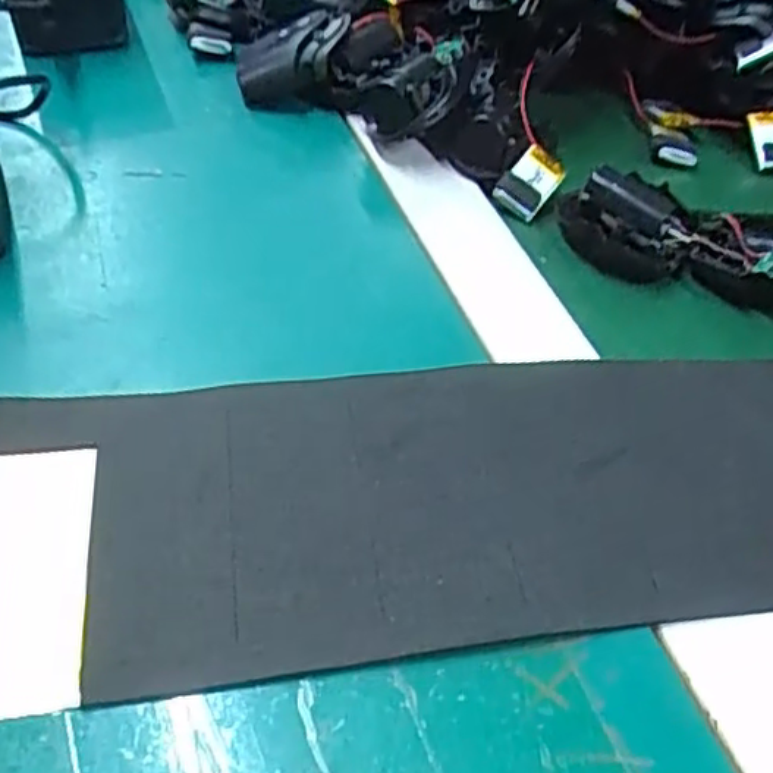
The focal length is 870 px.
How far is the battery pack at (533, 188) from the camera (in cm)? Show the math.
Edge pixels: (550, 155), (506, 210)
Actual span: about 3.2 cm
Span in pixels = sqrt((550 - 506)^2 + (210 - 155)^2) = 70 px
Depth = focal length * actual span / span in pixels = 870 * 3.2 / 70 = 39.8 cm
